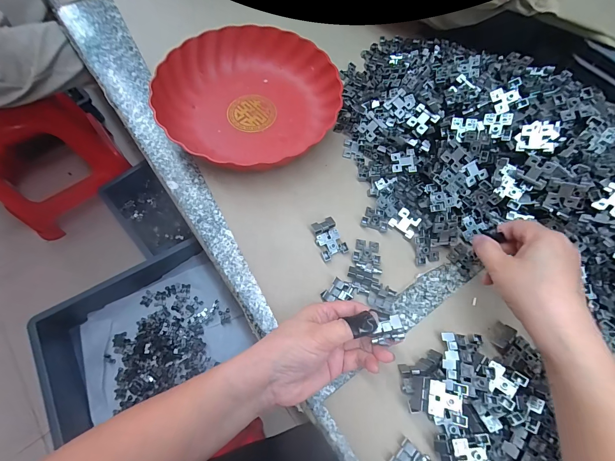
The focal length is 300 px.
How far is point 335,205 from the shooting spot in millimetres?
389

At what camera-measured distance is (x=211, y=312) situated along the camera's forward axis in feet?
3.10

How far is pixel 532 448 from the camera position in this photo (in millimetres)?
268

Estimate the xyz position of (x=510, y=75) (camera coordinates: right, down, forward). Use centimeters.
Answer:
(24.1, -18.4, 35.8)

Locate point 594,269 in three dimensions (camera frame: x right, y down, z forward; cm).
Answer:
(32.0, 4.4, 33.6)

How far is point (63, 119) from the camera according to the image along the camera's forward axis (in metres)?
0.94

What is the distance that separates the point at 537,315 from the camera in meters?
0.23

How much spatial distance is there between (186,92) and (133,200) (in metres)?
0.92

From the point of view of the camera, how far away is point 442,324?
33.0 centimetres

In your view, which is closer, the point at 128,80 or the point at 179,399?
the point at 179,399

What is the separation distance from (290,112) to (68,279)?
1.41 metres

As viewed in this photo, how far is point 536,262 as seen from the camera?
0.788ft

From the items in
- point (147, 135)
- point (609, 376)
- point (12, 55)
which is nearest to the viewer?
point (609, 376)

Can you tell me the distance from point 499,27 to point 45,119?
1.19 m

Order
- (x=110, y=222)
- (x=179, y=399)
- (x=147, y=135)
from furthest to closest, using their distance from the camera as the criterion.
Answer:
1. (x=110, y=222)
2. (x=147, y=135)
3. (x=179, y=399)

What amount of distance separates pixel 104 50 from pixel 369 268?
543 millimetres

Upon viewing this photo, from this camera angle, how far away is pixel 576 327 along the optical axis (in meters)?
0.22

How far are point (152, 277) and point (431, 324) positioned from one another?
926 mm

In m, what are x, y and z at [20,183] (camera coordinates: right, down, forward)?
(-1.154, -0.187, 1.215)

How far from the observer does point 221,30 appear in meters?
0.45

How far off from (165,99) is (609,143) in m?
0.52

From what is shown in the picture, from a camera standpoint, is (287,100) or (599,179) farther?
(287,100)

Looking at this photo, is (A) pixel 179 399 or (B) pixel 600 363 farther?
(A) pixel 179 399
